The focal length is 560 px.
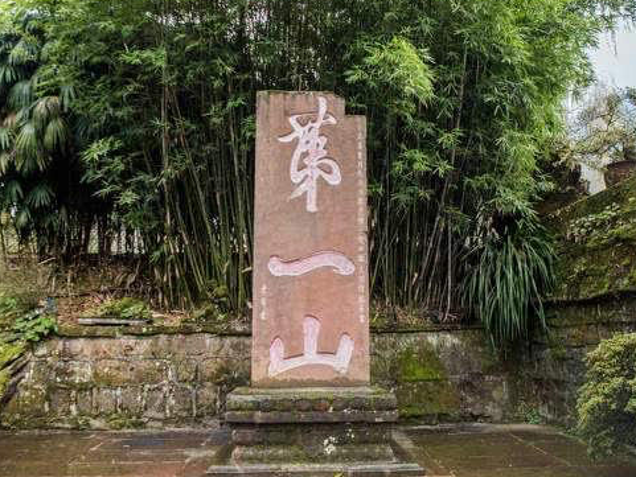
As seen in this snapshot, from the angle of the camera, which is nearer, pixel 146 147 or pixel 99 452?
pixel 99 452

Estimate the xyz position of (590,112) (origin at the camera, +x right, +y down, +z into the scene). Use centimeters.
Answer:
(279, -129, 575)

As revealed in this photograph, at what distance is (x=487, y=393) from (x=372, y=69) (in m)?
2.63

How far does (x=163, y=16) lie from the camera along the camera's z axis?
400 cm

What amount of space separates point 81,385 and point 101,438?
0.53 metres

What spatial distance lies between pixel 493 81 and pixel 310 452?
110 inches

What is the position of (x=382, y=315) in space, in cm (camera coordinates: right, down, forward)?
(52, 62, 451)

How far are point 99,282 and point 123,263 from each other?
0.87ft

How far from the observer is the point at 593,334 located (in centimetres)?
363

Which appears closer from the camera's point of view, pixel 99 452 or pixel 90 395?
pixel 99 452

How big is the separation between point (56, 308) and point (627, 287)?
4161 millimetres

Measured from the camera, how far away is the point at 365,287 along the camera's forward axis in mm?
3168

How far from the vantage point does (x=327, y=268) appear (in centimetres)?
316

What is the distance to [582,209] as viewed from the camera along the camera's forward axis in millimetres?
4018

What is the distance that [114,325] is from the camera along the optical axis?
14.2ft

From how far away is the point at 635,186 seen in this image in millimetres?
3480

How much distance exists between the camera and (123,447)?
3.59 metres

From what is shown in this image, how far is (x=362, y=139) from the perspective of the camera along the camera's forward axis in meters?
3.35

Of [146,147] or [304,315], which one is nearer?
[304,315]

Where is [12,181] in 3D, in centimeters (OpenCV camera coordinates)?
(-262, -49, 476)

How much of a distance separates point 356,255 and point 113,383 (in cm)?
232
